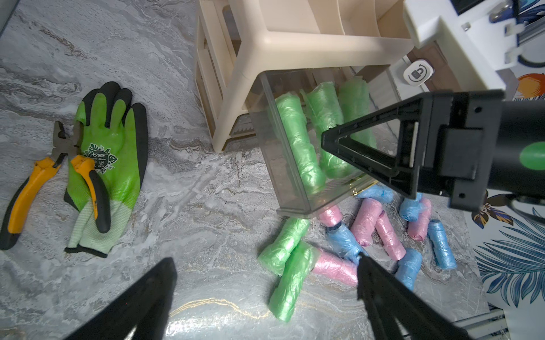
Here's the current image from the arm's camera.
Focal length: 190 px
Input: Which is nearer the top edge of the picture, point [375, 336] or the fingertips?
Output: The fingertips
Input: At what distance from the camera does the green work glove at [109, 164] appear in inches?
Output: Around 11.2 inches
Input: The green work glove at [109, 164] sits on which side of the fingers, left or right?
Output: Left
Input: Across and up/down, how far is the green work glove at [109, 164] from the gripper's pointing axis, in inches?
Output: 9.3 inches left, 1.8 inches down
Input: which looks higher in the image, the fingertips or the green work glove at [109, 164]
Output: The green work glove at [109, 164]
